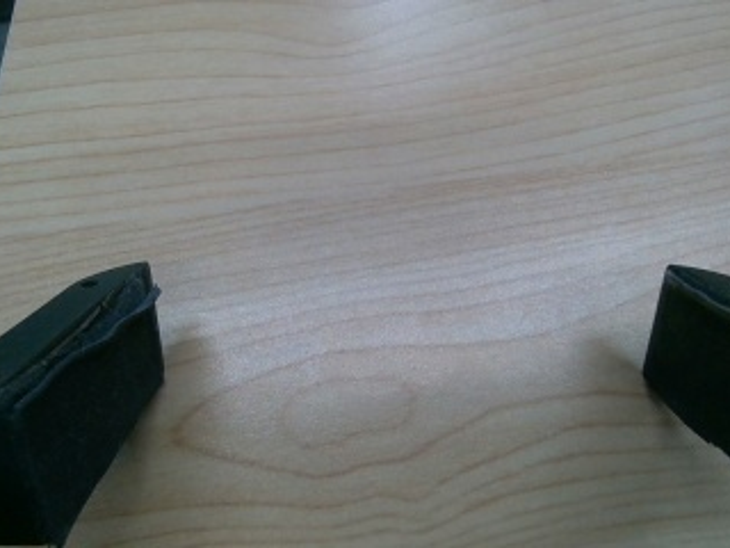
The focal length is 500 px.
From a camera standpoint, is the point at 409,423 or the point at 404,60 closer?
the point at 409,423

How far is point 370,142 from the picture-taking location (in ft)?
0.427

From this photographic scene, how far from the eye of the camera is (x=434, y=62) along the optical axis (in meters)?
0.142

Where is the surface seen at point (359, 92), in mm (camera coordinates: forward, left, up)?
(137, 2, 50)

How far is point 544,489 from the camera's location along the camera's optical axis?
0.321 feet

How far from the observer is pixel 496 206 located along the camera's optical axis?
0.404 ft

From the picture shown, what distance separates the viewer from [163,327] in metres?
0.098

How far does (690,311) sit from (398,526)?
0.064 meters

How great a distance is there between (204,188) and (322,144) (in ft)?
0.107

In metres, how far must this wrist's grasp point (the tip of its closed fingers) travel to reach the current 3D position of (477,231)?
0.028

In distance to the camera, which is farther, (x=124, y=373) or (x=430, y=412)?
(x=430, y=412)

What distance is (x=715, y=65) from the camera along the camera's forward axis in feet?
0.470

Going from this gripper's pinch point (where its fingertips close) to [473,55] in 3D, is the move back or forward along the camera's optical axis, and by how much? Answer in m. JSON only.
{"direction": "forward", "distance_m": 0.029}

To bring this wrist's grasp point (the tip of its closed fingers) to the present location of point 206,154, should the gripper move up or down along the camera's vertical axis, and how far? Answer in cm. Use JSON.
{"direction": "up", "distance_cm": 3.9}

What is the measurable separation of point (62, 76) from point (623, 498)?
17.1 centimetres

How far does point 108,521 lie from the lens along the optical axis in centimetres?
8.1

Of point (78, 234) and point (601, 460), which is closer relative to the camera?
point (601, 460)

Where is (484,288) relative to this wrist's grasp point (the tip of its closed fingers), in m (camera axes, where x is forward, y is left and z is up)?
(0.001, -0.021, 0.004)

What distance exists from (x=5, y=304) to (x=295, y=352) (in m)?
0.059

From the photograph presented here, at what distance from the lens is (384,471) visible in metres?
0.099

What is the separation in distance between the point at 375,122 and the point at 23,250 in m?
0.090

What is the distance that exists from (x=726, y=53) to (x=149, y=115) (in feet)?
0.543

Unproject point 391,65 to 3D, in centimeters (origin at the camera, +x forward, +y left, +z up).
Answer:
(14.1, -0.7, 6.0)

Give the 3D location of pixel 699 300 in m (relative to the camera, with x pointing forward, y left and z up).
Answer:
(0.077, -0.051, -0.004)

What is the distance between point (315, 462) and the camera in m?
0.100

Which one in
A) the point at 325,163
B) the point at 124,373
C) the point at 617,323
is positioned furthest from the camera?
the point at 325,163

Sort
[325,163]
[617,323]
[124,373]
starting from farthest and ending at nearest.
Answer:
[325,163], [617,323], [124,373]
